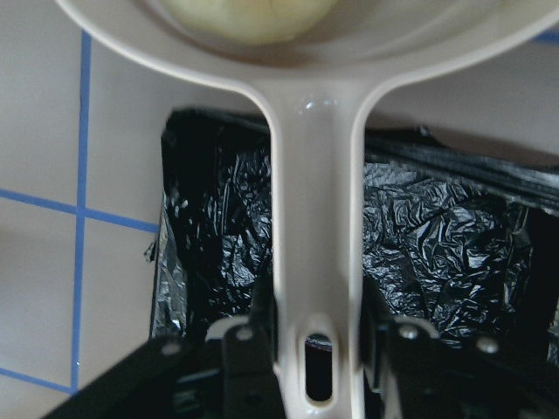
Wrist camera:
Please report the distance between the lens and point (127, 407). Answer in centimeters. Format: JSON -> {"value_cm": 8.5}
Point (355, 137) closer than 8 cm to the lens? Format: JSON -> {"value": false}
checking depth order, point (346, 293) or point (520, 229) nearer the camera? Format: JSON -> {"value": "point (346, 293)"}
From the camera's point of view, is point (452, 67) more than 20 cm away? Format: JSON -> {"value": false}
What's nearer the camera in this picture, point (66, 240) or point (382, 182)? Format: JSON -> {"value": "point (382, 182)"}
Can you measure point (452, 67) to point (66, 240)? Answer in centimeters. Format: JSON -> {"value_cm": 45.0}
